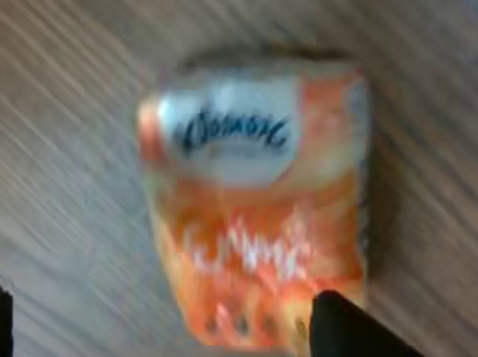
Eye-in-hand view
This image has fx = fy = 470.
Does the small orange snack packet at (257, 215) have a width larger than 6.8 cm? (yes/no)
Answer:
no
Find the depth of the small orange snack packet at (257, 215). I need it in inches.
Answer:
4.5 in
